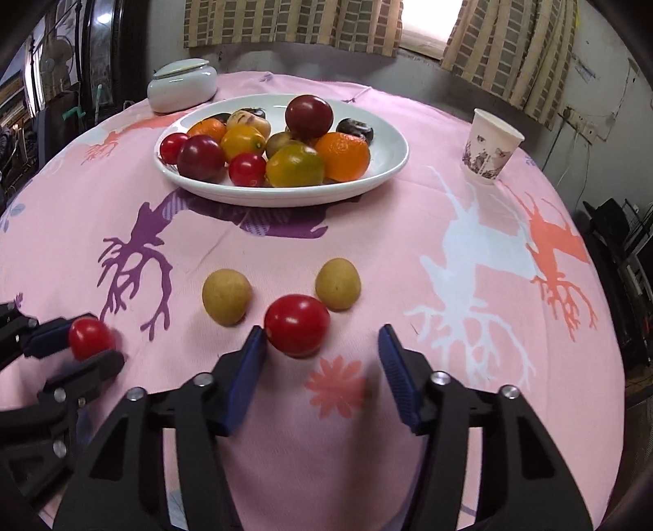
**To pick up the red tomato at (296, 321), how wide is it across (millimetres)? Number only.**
30

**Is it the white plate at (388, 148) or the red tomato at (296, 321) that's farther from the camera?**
white plate

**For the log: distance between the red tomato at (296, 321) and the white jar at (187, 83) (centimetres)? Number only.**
43.5

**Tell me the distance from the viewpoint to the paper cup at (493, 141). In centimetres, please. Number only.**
21.3

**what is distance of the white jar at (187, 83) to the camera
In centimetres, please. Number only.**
29.1

